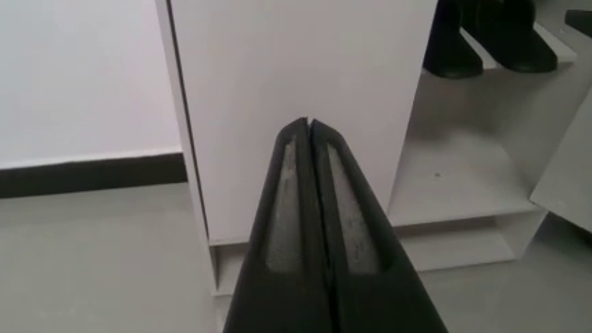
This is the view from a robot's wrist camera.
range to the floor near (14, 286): 23 in
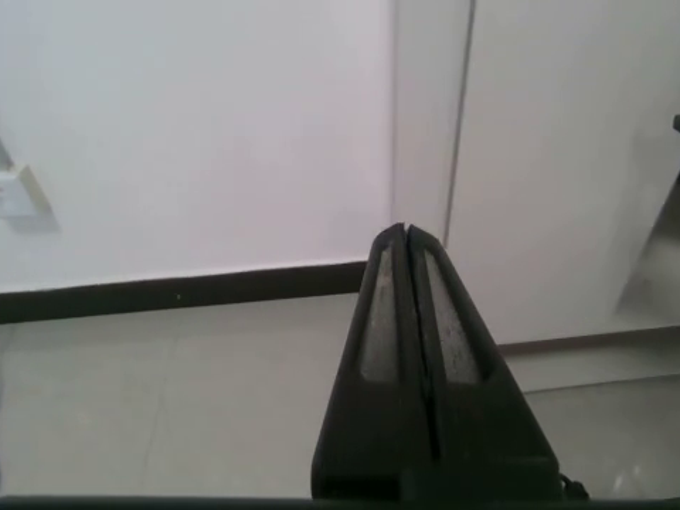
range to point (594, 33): 12 in
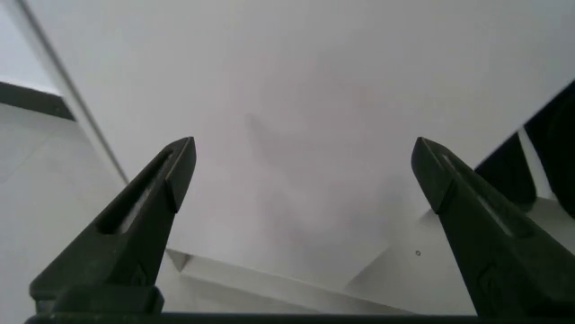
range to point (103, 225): 3 in
